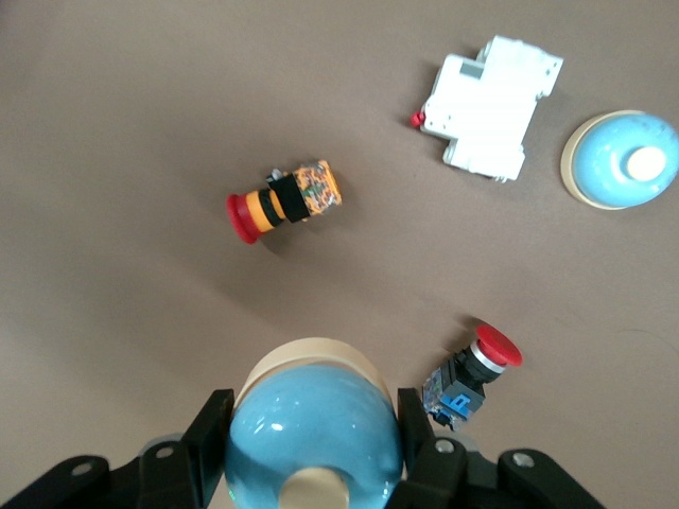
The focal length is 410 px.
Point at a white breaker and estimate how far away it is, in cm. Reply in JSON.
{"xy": [482, 103], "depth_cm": 24.7}
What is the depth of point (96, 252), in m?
0.336
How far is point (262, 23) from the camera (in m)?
0.280
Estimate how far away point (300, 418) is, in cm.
11.9
